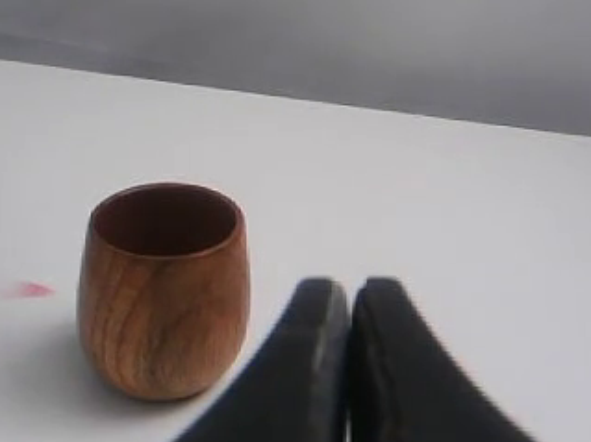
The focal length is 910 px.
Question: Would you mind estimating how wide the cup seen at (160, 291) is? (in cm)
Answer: 7.1 centimetres

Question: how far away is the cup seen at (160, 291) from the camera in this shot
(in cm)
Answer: 36.2 centimetres

